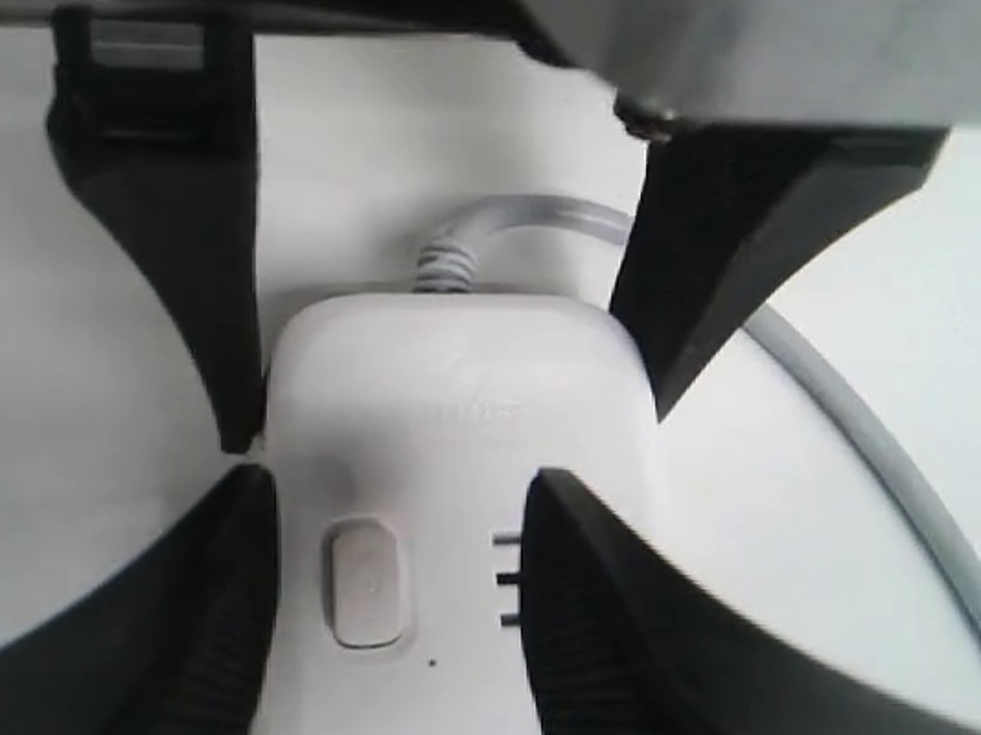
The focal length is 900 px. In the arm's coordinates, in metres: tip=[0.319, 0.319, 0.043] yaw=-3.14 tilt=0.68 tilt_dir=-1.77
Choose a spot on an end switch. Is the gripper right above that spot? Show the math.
End switch: pixel (365, 584)
Where the gripper would land: (372, 584)
Offset right in the picture ≈ -0.001 m
Offset up in the picture ≈ 0.000 m
Picture right, in the arm's axes = (cos(yaw), sin(yaw)) = (cos(-3.14), sin(-3.14)) = (-1.000, -0.002)
Picture up, in the arm's axes = (-sin(yaw), cos(yaw)) = (0.002, -1.000)
Move = offset right × picture right + offset up × picture up = -0.001 × (-1.000, -0.002) + 0.000 × (0.002, -1.000) = (0.001, 0.000) m
Target = tip + move = (0.319, 0.319) + (0.001, 0.000) = (0.320, 0.319) m
Length of the move = √(0.001² + 0.000²) = 0.001 m
Lined up (within 0.02 m)? 0.001 < 0.02, so yes
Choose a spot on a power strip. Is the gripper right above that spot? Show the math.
Power strip: pixel (450, 382)
Where the gripper would land: (372, 584)
Offset right in the picture ≈ 0.013 m
Offset up in the picture ≈ 0.034 m
Picture right, in the arm's axes = (cos(yaw), sin(yaw)) = (cos(-3.14), sin(-3.14)) = (-1.000, -0.002)
Picture up, in the arm's axes = (-sin(yaw), cos(yaw)) = (0.002, -1.000)
Move = offset right × picture right + offset up × picture up = 0.013 × (-1.000, -0.002) + 0.034 × (0.002, -1.000) = (-0.013, -0.034) m
Target = tip + move = (0.319, 0.319) + (-0.013, -0.034) = (0.306, 0.285) m
Length of the move = √((-0.013)² + (-0.034)²) = 0.036 m
Lined up (within 0.02 m)? 0.036 ≥ 0.02, so no
